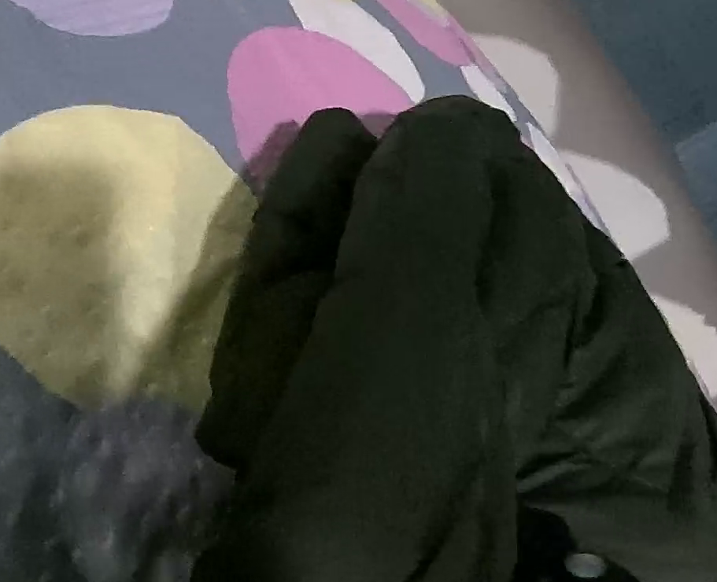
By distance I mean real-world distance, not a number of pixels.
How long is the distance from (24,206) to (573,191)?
0.520 meters

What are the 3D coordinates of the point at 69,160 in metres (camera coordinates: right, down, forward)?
(-0.074, -0.036, 0.107)

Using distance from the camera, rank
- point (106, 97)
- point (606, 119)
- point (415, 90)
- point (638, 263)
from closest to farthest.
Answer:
point (106, 97) < point (415, 90) < point (606, 119) < point (638, 263)

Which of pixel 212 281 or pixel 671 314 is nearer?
pixel 212 281

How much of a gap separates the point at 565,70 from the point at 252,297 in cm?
65.5

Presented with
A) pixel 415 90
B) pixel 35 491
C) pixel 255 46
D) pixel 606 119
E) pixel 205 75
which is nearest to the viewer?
pixel 35 491

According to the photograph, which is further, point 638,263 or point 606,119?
point 638,263

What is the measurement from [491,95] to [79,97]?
0.411m

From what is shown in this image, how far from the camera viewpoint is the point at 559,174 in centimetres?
49.3

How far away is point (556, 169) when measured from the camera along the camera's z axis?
0.492 metres

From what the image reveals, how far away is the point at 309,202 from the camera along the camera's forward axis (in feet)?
0.516

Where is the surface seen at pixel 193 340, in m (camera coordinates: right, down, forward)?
(-0.040, 0.011, 0.113)

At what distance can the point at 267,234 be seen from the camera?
0.146m

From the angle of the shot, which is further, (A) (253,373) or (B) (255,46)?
(B) (255,46)

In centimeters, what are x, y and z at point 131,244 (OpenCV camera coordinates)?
(-5.6, -1.3, 11.0)

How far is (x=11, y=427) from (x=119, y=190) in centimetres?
6.6

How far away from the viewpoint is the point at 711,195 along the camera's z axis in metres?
0.563

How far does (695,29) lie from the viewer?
1.391 feet

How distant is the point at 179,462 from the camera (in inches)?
3.66

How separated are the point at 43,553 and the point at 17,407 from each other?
0.087ft

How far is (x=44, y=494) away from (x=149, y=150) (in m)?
0.096

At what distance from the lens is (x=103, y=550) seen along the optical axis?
2.79 inches

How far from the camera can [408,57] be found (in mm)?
337
